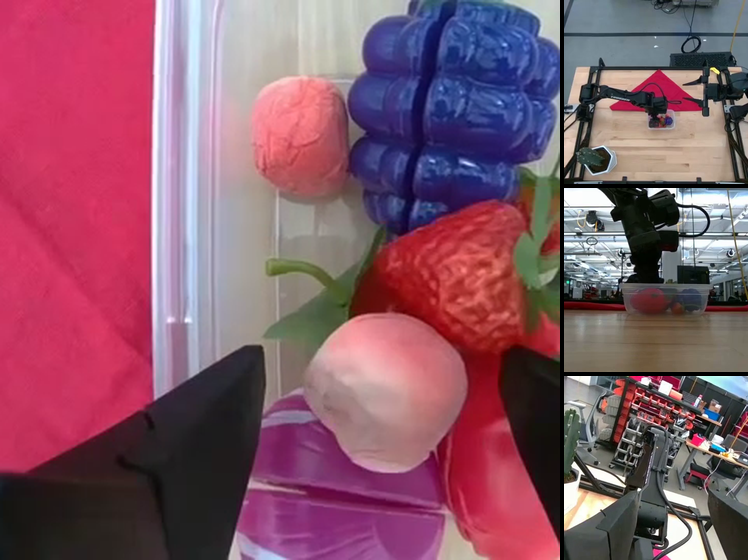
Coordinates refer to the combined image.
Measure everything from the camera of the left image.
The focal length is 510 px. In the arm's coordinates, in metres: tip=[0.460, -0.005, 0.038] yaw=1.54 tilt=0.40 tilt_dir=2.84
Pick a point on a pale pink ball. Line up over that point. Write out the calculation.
Pale pink ball: pixel (386, 393)
Spot straight below the gripper: (386, 372)
Error right in the picture ≈ -0.004 m
Error up in the picture ≈ -0.001 m
Picture right, in the arm's axes = (cos(yaw), sin(yaw)) = (cos(1.54), sin(1.54)) = (0.031, 1.000)
Picture up, in the arm's axes = (-sin(yaw), cos(yaw)) = (-1.000, 0.031)
Move = error right × picture right + error up × picture up = -0.004 × (0.031, 1.000) + (-0.001) × (-1.000, 0.031) = (0.001, -0.004) m
Target = tip + move = (0.460, -0.005) + (0.001, -0.004) = (0.461, -0.009) m
Distance to move = √(0.001² + (-0.004)²) = 0.004 m
Lined up before the move (within 0.02 m)? 0.004 < 0.02, so yes
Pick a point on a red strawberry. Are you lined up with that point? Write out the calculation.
Red strawberry: pixel (463, 279)
Spot straight below the gripper: (386, 372)
Error right in the picture ≈ 0.012 m
Error up in the picture ≈ 0.019 m
Picture right, in the arm's axes = (cos(yaw), sin(yaw)) = (cos(1.54), sin(1.54)) = (0.031, 1.000)
Picture up, in the arm's axes = (-sin(yaw), cos(yaw)) = (-1.000, 0.031)
Move = error right × picture right + error up × picture up = 0.012 × (0.031, 1.000) + 0.019 × (-1.000, 0.031) = (-0.019, 0.013) m
Target = tip + move = (0.460, -0.005) + (-0.019, 0.013) = (0.441, 0.008) m
Distance to move = √((-0.019)² + 0.013²) = 0.023 m
Lined up (within 0.02 m)? 0.023 ≥ 0.02, so no
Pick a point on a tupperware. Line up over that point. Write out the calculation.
Tupperware: pixel (183, 234)
Spot straight below the gripper: (386, 372)
Error right in the picture ≈ -0.050 m
Error up in the picture ≈ 0.034 m
Picture right, in the arm's axes = (cos(yaw), sin(yaw)) = (cos(1.54), sin(1.54)) = (0.031, 1.000)
Picture up, in the arm's axes = (-sin(yaw), cos(yaw)) = (-1.000, 0.031)
Move = error right × picture right + error up × picture up = -0.050 × (0.031, 1.000) + 0.034 × (-1.000, 0.031) = (-0.036, -0.049) m
Target = tip + move = (0.460, -0.005) + (-0.036, -0.049) = (0.424, -0.054) m
Distance to move = √((-0.036)² + (-0.049)²) = 0.061 m
Lined up before the move (within 0.02 m)? 0.061 ≥ 0.02, so no
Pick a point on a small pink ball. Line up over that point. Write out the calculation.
Small pink ball: pixel (302, 139)
Spot straight below the gripper: (386, 372)
Error right in the picture ≈ -0.018 m
Error up in the picture ≈ 0.054 m
Picture right, in the arm's axes = (cos(yaw), sin(yaw)) = (cos(1.54), sin(1.54)) = (0.031, 1.000)
Picture up, in the arm's axes = (-sin(yaw), cos(yaw)) = (-1.000, 0.031)
Move = error right × picture right + error up × picture up = -0.018 × (0.031, 1.000) + 0.054 × (-1.000, 0.031) = (-0.055, -0.016) m
Target = tip + move = (0.460, -0.005) + (-0.055, -0.016) = (0.405, -0.021) m
Distance to move = √((-0.055)² + (-0.016)²) = 0.057 m
Lined up before the move (within 0.02 m)? 0.057 ≥ 0.02, so no
